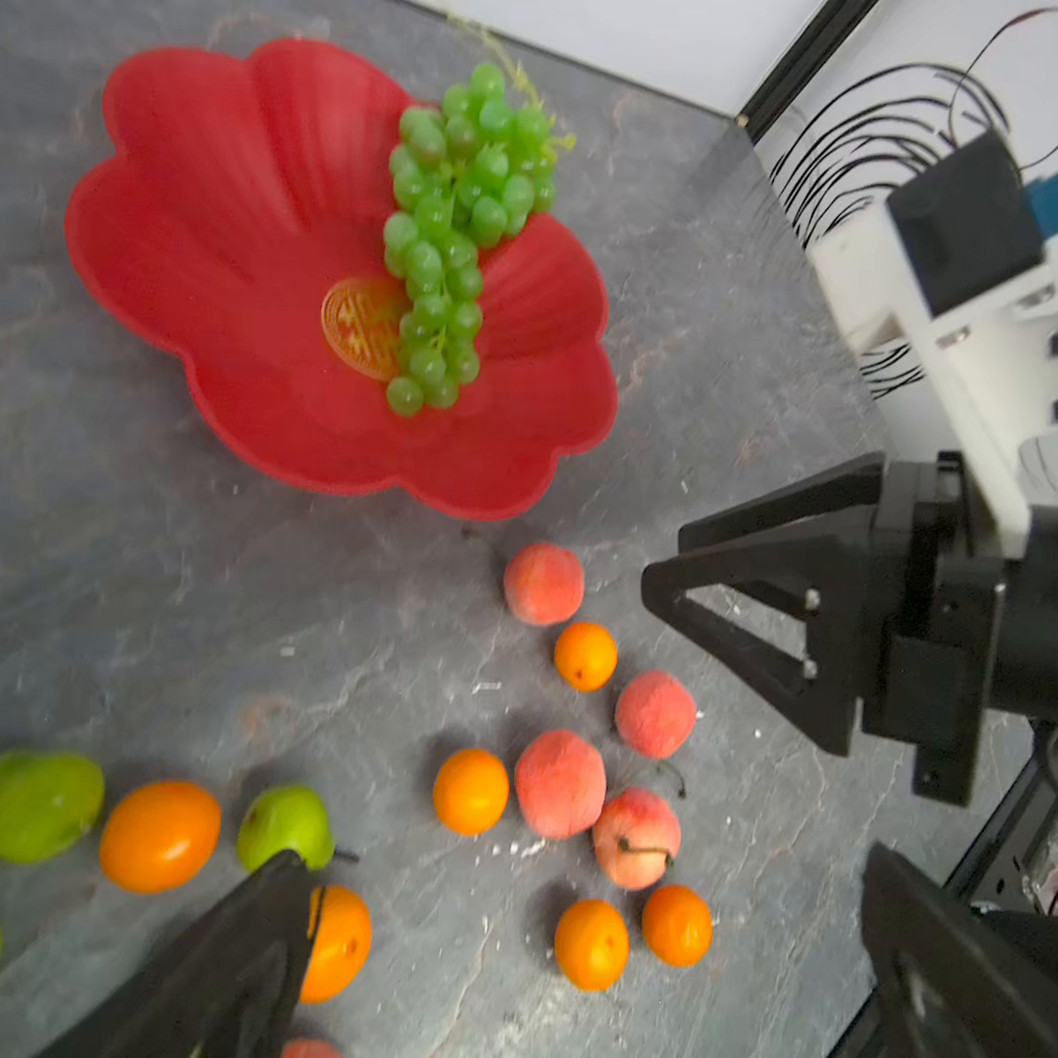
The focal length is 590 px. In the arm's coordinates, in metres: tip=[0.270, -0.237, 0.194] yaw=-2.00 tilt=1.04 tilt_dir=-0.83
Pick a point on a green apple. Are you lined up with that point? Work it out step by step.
Green apple: pixel (286, 821)
Spot straight below the gripper: (330, 852)
Gap right in the image ≈ -0.022 m
Gap up in the image ≈ 0.010 m
Image right, in the arm's axes = (cos(yaw), sin(yaw)) = (cos(-2.00), sin(-2.00)) = (-0.416, -0.909)
Image up, in the arm's axes = (-sin(yaw), cos(yaw)) = (0.909, -0.416)
Move = gap right * image right + gap up * image up = -0.022 * (-0.416, -0.909) + 0.010 * (0.909, -0.416) = (0.018, 0.016) m
New position = tip + move = (0.270, -0.237) + (0.018, 0.016) = (0.288, -0.221) m
Length of the move = sqrt(0.018^2 + 0.016^2) = 0.024 m
Lined up (within 0.02 m)? 0.024 >= 0.02, so no
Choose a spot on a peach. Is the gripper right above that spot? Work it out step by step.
Peach: pixel (637, 831)
Spot straight below the gripper: (330, 852)
Gap right in the image ≈ 0.127 m
Gap up in the image ≈ 0.005 m
Image right, in the arm's axes = (cos(yaw), sin(yaw)) = (cos(-2.00), sin(-2.00)) = (-0.416, -0.909)
Image up, in the arm's axes = (-sin(yaw), cos(yaw)) = (0.909, -0.416)
Move = gap right * image right + gap up * image up = 0.127 * (-0.416, -0.909) + 0.005 * (0.909, -0.416) = (-0.048, -0.118) m
New position = tip + move = (0.270, -0.237) + (-0.048, -0.118) = (0.222, -0.355) m
Length of the move = sqrt((-0.048)^2 + (-0.118)^2) = 0.127 m
Lined up (within 0.02 m)? 0.127 >= 0.02, so no
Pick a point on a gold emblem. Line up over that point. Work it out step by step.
Gold emblem: pixel (361, 302)
Spot straight below the gripper: (330, 852)
Gap right in the image ≈ -0.028 m, after correcting for the viewing angle (in raw pixels, the point is right of the landing spot)
Gap up in the image ≈ 0.254 m
Image right, in the arm's axes = (cos(yaw), sin(yaw)) = (cos(-2.00), sin(-2.00)) = (-0.416, -0.909)
Image up, in the arm's axes = (-sin(yaw), cos(yaw)) = (0.909, -0.416)
Move = gap right * image right + gap up * image up = -0.028 * (-0.416, -0.909) + 0.254 * (0.909, -0.416) = (0.243, -0.080) m
New position = tip + move = (0.270, -0.237) + (0.243, -0.080) = (0.513, -0.317) m
Length of the move = sqrt(0.243^2 + (-0.080)^2) = 0.256 m
Already lined up (within 0.02 m)? 0.256 >= 0.02, so no
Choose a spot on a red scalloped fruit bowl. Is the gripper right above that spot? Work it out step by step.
Red scalloped fruit bowl: pixel (227, 226)
Spot straight below the gripper: (330, 852)
Gap right in the image ≈ -0.095 m
Gap up in the image ≈ 0.259 m
Image right, in the arm's axes = (cos(yaw), sin(yaw)) = (cos(-2.00), sin(-2.00)) = (-0.416, -0.909)
Image up, in the arm's axes = (-sin(yaw), cos(yaw)) = (0.909, -0.416)
Move = gap right * image right + gap up * image up = -0.095 * (-0.416, -0.909) + 0.259 * (0.909, -0.416) = (0.275, -0.021) m
New position = tip + move = (0.270, -0.237) + (0.275, -0.021) = (0.545, -0.258) m
Length of the move = sqrt(0.275^2 + (-0.021)^2) = 0.276 m
Lined up (within 0.02 m)? 0.276 >= 0.02, so no
